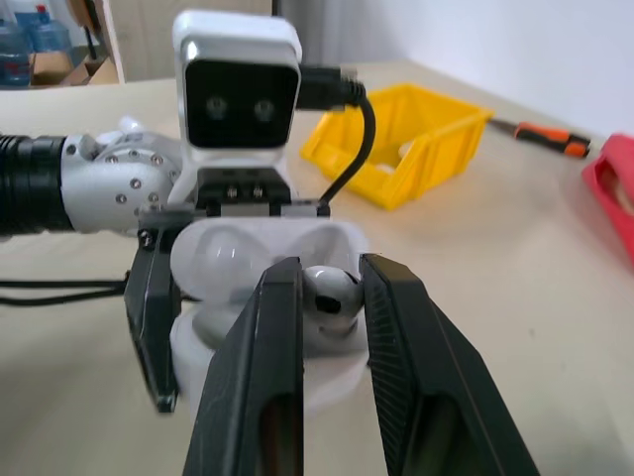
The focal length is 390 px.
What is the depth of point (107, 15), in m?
0.773
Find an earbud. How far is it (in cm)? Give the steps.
Position in the image: (333, 293)
Opposite edges: (332, 267), (332, 336)
Size in the image = 336 - 267 = 69 px
Real size ≈ 1.7 cm
Depth = focal length * real size / size in the image = 390 * 1.7 / 69 = 9.6 cm
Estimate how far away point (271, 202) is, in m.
0.161
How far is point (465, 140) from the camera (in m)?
0.402
